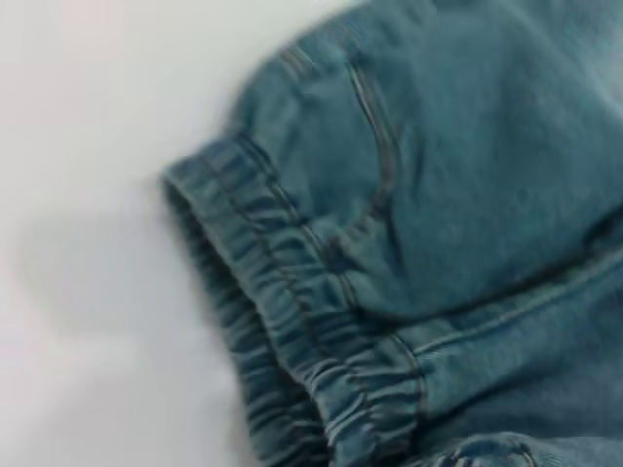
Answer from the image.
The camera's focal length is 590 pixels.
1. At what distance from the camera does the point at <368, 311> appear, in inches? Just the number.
10.2
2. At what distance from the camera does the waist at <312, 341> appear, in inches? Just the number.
9.9
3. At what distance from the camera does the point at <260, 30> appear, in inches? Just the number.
12.3
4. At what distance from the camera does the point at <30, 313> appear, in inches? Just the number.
9.7
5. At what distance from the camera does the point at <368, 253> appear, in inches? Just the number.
10.8
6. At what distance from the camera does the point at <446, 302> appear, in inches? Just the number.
10.8
